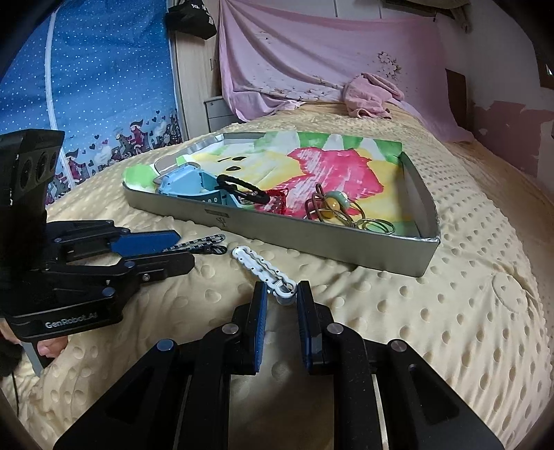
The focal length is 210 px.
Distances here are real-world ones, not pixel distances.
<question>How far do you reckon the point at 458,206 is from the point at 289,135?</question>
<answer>0.290m</answer>
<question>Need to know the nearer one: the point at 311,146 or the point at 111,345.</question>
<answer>the point at 111,345</answer>
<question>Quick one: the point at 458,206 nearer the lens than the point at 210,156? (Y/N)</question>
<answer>Y</answer>
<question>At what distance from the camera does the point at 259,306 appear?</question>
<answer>0.093m</answer>
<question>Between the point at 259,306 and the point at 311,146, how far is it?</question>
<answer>0.305m</answer>
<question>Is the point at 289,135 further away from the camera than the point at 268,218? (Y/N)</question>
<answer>Y</answer>
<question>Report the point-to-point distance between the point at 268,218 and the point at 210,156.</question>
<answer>0.277m</answer>
